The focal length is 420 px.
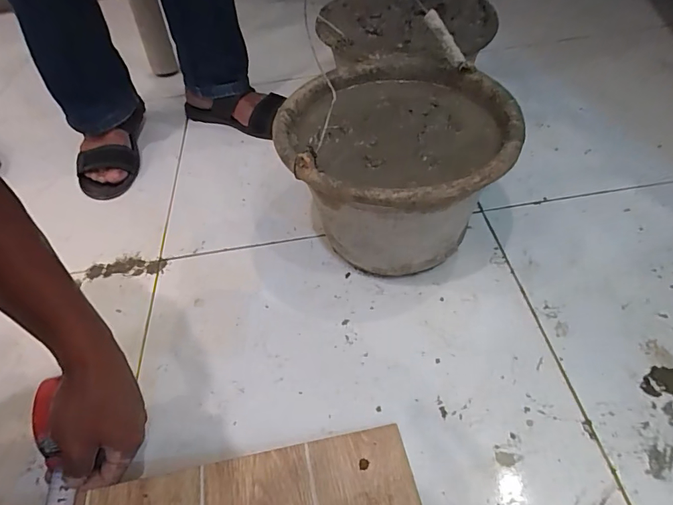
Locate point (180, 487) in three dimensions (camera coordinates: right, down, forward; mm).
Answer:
(-147, 221, 396)

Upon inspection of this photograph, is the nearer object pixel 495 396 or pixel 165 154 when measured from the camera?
pixel 495 396

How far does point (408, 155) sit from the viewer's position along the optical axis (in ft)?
1.608

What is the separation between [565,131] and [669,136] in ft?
0.537

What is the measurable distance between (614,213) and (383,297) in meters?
0.372

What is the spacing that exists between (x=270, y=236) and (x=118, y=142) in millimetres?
352

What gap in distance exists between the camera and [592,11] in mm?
1043

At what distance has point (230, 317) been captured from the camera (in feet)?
1.823

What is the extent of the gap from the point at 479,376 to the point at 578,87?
69.3 centimetres

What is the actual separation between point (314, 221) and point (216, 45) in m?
0.463

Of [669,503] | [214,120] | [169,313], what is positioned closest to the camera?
[669,503]

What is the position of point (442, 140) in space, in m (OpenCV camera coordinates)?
(0.124, -0.131, 0.490)

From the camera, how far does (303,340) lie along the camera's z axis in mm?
523

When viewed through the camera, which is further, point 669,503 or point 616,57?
point 616,57

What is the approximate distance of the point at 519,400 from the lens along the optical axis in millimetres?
456

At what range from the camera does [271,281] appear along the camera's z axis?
0.585m

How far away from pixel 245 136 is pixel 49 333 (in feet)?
1.852

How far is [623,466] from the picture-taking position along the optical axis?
1.341 feet

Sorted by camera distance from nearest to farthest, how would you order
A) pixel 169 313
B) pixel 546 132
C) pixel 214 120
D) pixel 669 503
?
1. pixel 669 503
2. pixel 169 313
3. pixel 546 132
4. pixel 214 120

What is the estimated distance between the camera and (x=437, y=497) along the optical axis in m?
0.406

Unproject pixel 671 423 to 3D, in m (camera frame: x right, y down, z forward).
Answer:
(0.343, 0.175, 0.430)

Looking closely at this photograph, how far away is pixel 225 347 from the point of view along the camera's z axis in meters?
0.529

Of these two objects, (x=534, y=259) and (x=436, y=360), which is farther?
(x=534, y=259)
